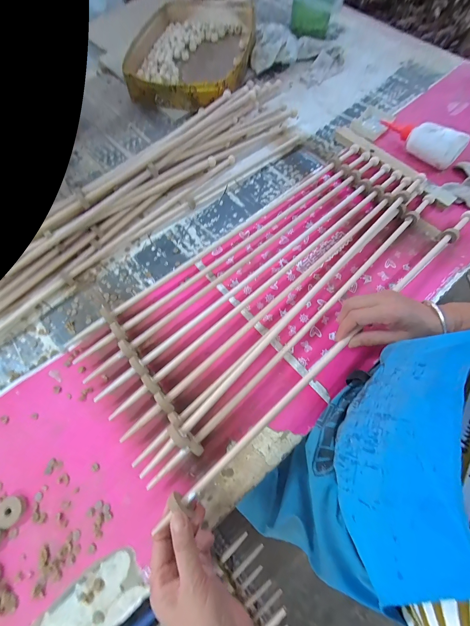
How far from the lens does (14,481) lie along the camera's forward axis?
1.096 ft

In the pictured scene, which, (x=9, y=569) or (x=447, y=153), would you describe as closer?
(x=9, y=569)

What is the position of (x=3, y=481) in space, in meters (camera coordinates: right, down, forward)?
(-0.330, 0.241, 0.334)

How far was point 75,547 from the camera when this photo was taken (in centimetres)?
30.7

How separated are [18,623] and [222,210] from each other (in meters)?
0.68

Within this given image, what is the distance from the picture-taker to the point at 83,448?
1.150ft

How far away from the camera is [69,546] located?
0.31 meters

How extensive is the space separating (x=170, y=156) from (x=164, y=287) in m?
0.31

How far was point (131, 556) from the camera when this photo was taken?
30.5cm

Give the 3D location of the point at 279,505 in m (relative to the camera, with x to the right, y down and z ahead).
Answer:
(0.067, 0.298, 0.369)

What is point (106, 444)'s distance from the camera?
35.4cm

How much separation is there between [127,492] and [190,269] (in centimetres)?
36.6

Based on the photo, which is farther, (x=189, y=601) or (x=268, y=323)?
(x=268, y=323)

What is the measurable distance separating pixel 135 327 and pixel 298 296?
29.5 centimetres

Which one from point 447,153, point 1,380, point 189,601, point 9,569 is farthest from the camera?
point 447,153

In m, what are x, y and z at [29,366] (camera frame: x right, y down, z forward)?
(-0.345, 0.091, 0.399)

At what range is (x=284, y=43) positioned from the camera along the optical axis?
2.132ft

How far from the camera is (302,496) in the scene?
356 millimetres

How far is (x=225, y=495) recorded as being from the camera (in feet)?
1.07

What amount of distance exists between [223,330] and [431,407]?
29.7 centimetres

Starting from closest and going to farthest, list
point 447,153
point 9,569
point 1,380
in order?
point 9,569 → point 1,380 → point 447,153

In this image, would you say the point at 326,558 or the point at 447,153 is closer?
the point at 326,558

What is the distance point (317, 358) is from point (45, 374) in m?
0.45
